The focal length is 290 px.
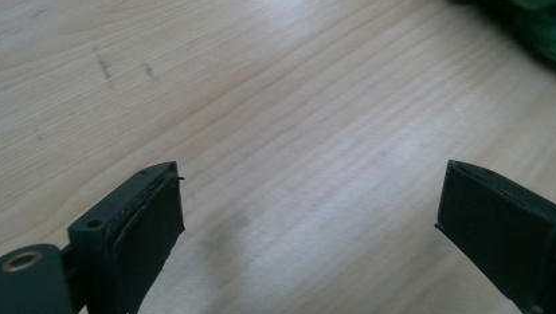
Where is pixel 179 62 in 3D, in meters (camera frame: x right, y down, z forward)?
(-0.055, -0.053, 0.163)

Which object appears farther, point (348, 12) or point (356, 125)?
point (348, 12)

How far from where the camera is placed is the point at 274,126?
0.460 feet

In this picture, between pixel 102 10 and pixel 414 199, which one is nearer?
pixel 414 199

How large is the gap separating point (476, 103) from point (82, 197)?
0.189 m

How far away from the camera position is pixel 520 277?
0.067 m

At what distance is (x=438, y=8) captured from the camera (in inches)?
6.52

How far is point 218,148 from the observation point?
0.452 ft

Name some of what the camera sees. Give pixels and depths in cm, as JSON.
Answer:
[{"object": "cloth", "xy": [537, 23], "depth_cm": 13.7}]

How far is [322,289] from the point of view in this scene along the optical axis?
109mm

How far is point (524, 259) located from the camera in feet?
0.215

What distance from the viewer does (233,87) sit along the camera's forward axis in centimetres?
15.2

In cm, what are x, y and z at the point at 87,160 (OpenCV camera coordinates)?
(-9.2, 0.2, 14.1)

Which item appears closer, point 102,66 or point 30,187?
point 30,187

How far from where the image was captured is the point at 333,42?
0.160m

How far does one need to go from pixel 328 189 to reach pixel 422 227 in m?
0.040

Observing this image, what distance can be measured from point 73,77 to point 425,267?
20.1 cm

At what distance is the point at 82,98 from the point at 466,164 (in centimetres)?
18.0
